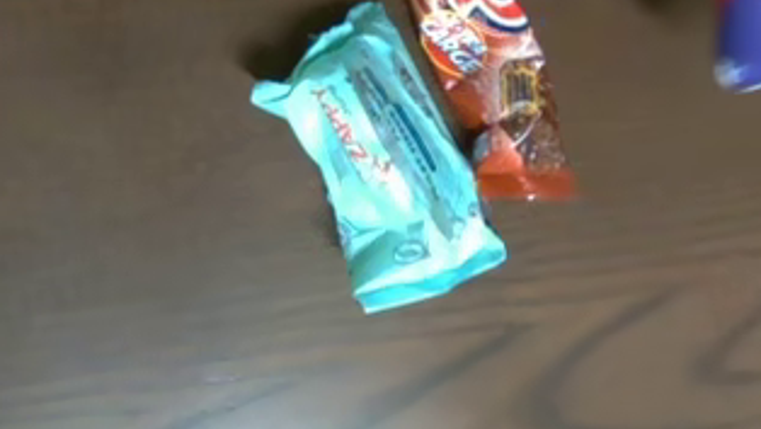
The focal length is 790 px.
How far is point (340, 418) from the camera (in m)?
0.360
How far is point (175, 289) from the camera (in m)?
0.335
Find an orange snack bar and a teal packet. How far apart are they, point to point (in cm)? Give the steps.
Orange snack bar: at (473, 25), depth ~ 33.3 cm
Teal packet: at (420, 238), depth ~ 31.7 cm
Difference in the image plane ~ 9.5 cm
Depth difference = 33.3 - 31.7 = 1.6 cm
Total distance = sqrt(difference in the image plane**2 + depth difference**2) = sqrt(9.5**2 + 1.6**2) = 9.6 cm
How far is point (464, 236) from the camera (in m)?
0.320
